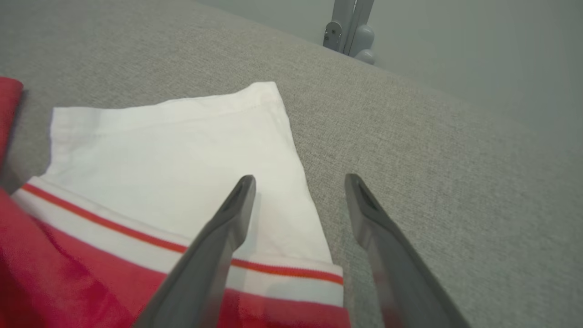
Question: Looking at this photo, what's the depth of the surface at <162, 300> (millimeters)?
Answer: 56 mm

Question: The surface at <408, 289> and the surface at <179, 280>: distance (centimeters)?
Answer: 6.3 cm

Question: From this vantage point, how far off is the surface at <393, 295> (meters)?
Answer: 0.062 m

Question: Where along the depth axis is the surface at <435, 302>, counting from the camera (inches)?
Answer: 2.2 in

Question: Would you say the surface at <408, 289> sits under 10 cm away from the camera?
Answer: yep

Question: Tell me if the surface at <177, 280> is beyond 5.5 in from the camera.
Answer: nope

